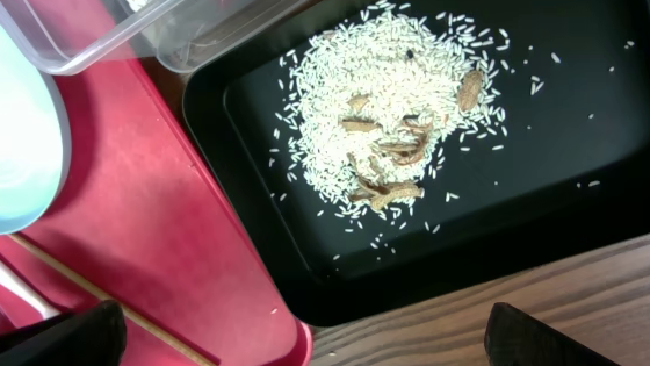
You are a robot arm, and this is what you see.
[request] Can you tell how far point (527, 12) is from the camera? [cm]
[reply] Approximately 21.8 centimetres
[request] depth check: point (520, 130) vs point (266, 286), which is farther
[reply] Point (266, 286)
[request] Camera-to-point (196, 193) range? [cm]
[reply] Approximately 28.1 centimetres
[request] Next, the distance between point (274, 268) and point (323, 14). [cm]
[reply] Approximately 16.6 centimetres
